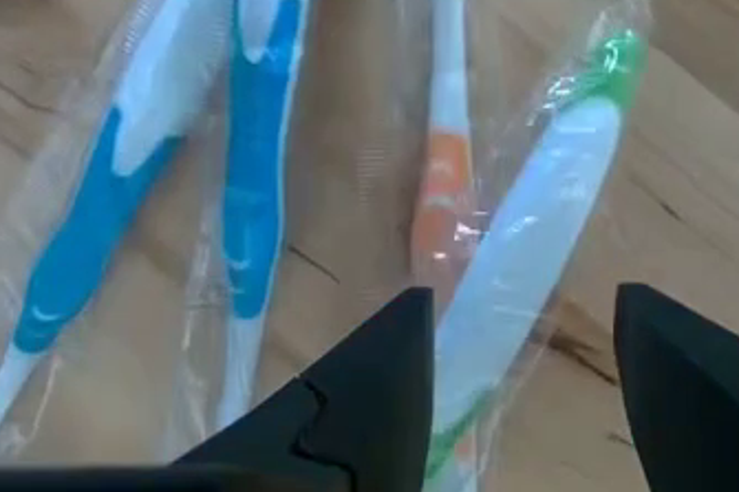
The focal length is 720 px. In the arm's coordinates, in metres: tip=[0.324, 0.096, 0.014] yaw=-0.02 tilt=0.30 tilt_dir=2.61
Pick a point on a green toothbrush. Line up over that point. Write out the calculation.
Green toothbrush: pixel (532, 232)
Where the gripper would land: (556, 267)
Gap right in the image ≈ -0.004 m
Gap up in the image ≈ 0.006 m
Image right, in the arm's axes = (cos(yaw), sin(yaw)) = (cos(-0.02), sin(-0.02)) = (1.000, -0.020)
Image up, in the arm's axes = (-sin(yaw), cos(yaw)) = (0.020, 1.000)
Move = gap right × image right + gap up × image up = -0.004 × (1.000, -0.020) + 0.006 × (0.020, 1.000) = (-0.004, 0.006) m
Goal = tip + move = (0.324, 0.096) + (-0.004, 0.006) = (0.320, 0.102) m
Distance to move = √((-0.004)² + 0.006²) = 0.007 m
Lined up to begin with (within 0.02 m)? 0.007 < 0.02, so yes
